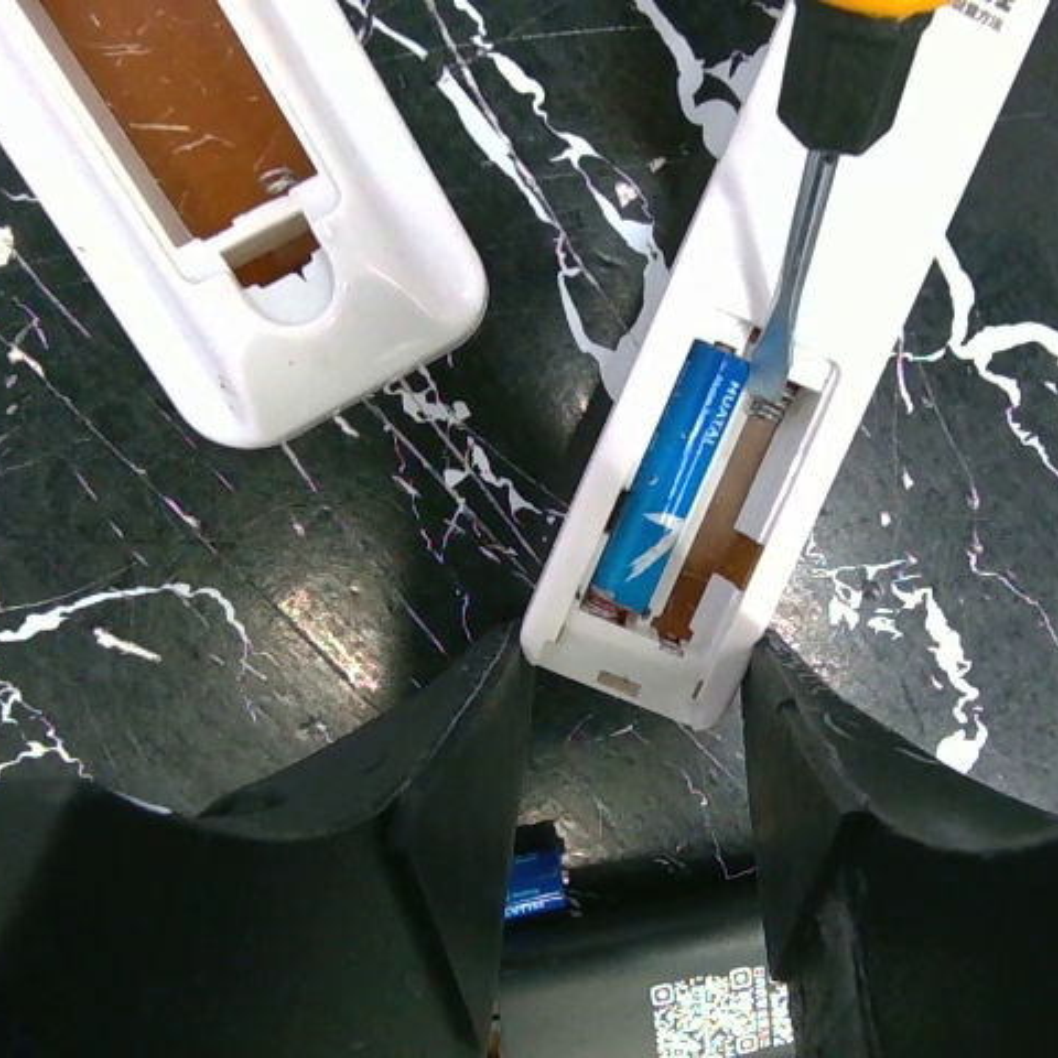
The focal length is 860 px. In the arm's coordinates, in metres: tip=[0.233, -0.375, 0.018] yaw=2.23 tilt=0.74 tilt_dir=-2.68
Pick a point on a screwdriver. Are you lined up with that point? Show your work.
Screwdriver: pixel (854, 45)
Where the gripper would land if lowered vertically: (633, 648)
Offset right in the picture ≈ 0.014 m
Offset up in the picture ≈ 0.079 m
Picture right, in the arm's axes = (cos(yaw), sin(yaw)) = (cos(2.23), sin(2.23)) = (-0.612, 0.790)
Picture up, in the arm's axes = (-sin(yaw), cos(yaw)) = (-0.790, -0.612)
Move = offset right * picture right + offset up * picture up = 0.014 * (-0.612, 0.790) + 0.079 * (-0.790, -0.612) = (-0.071, -0.037) m
New position = tip + move = (0.233, -0.375) + (-0.071, -0.037) = (0.162, -0.412) m
Length of the move = sqrt((-0.071)^2 + (-0.037)^2) = 0.080 m
Lined up (within 0.02 m)? 0.080 >= 0.02, so no
